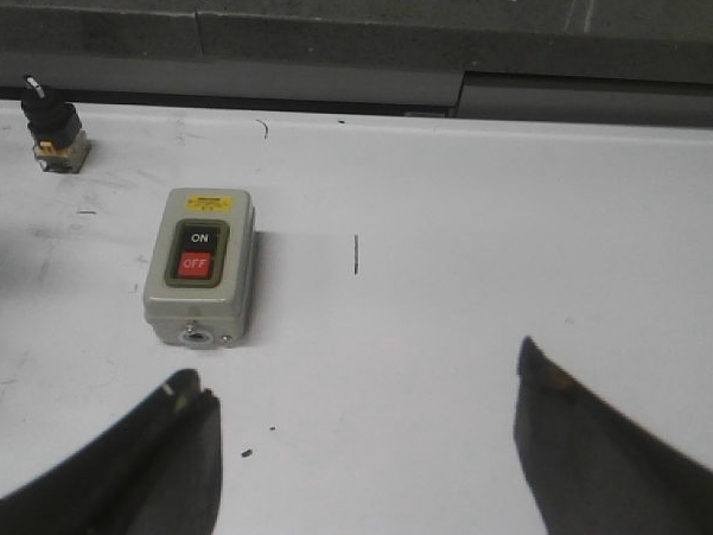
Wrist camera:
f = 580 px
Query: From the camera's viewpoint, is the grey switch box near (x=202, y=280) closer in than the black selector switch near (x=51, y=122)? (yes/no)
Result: yes
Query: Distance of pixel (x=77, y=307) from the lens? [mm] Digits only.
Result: 391
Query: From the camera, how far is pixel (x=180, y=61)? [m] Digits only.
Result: 0.486
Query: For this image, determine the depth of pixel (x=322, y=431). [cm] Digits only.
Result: 35.0
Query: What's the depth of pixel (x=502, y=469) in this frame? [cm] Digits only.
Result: 34.4
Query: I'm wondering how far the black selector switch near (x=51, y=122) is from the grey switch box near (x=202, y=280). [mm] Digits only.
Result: 195
